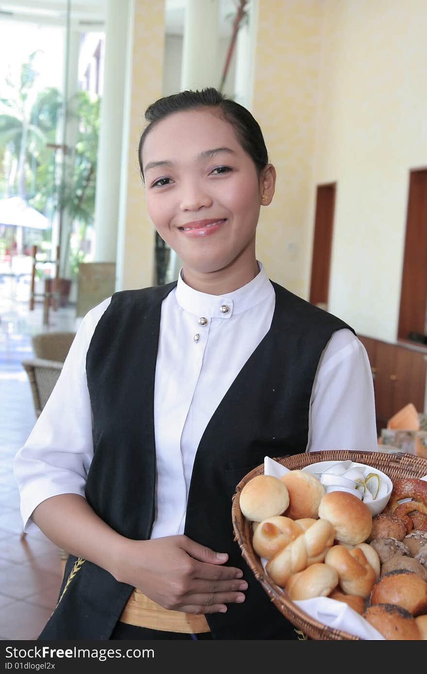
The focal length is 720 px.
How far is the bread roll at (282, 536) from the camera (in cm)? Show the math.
Edges: (262, 558), (310, 518)
True size ≈ 7.6 cm
Size in pixels = √((310 − 262)² + (558 − 518)²) = 62 px
Depth = focal length × true size ÷ size in pixels = 720 × 7.6 ÷ 62 = 88.3 cm
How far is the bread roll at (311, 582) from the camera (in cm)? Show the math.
Edges: (285, 586), (338, 577)
True size ≈ 6.0 cm
Size in pixels = √((338 − 285)² + (586 − 577)²) = 54 px
Depth = focal length × true size ÷ size in pixels = 720 × 6.0 ÷ 54 = 80.0 cm
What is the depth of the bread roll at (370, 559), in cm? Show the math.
Edges: (358, 544), (379, 577)
True size ≈ 4.8 cm
Size in pixels = √((379 − 358)² + (577 − 544)²) = 39 px
Depth = focal length × true size ÷ size in pixels = 720 × 4.8 ÷ 39 = 88.6 cm
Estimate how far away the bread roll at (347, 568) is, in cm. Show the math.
Edges: (334, 545), (366, 598)
True size ≈ 7.2 cm
Size in pixels = √((366 − 334)² + (598 − 545)²) = 62 px
Depth = focal length × true size ÷ size in pixels = 720 × 7.2 ÷ 62 = 83.6 cm
